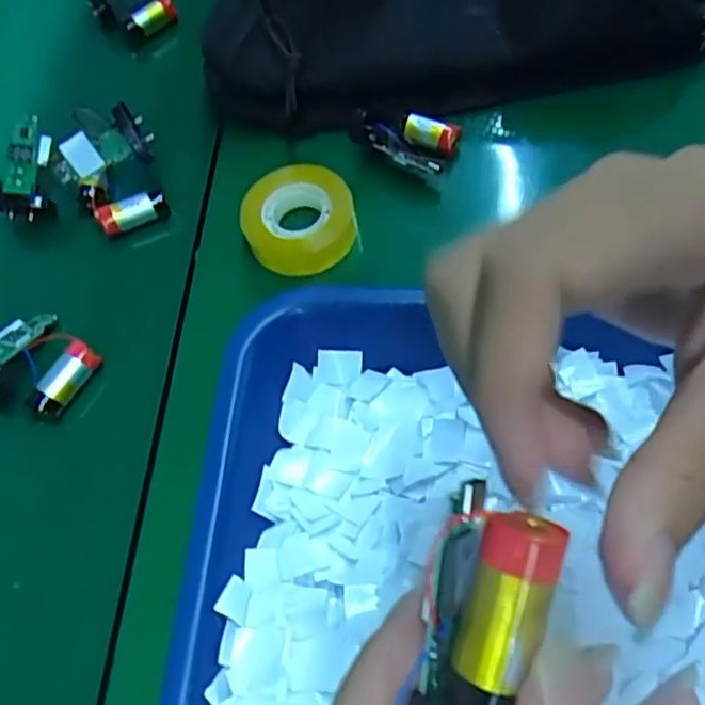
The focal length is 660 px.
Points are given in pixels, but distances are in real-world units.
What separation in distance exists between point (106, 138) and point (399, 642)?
328 millimetres

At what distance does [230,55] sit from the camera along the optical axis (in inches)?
14.49

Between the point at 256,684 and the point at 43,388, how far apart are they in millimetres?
173

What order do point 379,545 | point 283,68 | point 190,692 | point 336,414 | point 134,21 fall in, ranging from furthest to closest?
point 134,21
point 283,68
point 336,414
point 379,545
point 190,692

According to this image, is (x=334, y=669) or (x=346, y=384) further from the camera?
(x=346, y=384)

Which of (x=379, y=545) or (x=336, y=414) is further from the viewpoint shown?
(x=336, y=414)

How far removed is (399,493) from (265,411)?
0.068 m

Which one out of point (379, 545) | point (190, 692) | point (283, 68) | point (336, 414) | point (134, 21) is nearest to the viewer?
point (190, 692)

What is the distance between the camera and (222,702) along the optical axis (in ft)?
0.760

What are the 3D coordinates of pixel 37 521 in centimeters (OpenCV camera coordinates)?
(-14.5, 7.9, 31.7)

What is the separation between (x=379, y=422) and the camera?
28.4 cm

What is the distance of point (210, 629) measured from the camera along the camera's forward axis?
9.39 inches

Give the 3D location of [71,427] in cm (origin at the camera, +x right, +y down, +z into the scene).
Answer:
(-13.6, 3.7, 33.2)

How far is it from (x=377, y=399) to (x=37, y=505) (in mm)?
168

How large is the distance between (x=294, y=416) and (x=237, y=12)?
0.752 ft

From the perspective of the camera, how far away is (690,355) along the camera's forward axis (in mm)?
141

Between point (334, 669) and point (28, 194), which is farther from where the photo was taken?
point (28, 194)

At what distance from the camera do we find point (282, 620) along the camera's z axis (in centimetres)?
23.9

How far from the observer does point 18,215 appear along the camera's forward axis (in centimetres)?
37.6

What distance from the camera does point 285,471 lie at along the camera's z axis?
281 millimetres

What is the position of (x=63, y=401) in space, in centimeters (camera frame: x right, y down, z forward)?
(-13.5, 2.3, 32.0)

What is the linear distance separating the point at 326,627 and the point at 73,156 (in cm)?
28.0

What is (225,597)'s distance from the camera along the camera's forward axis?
0.806 feet
